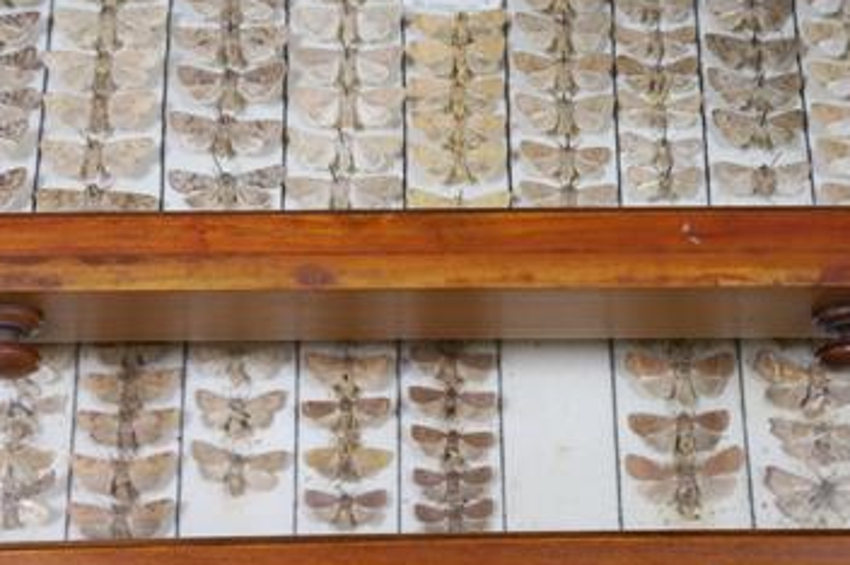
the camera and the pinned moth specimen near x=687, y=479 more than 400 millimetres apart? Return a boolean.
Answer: true
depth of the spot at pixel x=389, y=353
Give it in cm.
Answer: About 90.3 centimetres from the camera.
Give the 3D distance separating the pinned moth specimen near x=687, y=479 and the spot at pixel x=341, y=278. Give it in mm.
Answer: I'd say 145 millimetres.
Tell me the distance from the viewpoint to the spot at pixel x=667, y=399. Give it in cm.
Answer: Its depth is about 89.9 centimetres.
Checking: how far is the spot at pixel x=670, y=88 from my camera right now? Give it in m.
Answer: Its depth is about 0.913 metres.
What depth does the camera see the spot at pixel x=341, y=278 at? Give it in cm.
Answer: The camera is 84.1 centimetres from the spot at pixel x=341, y=278.
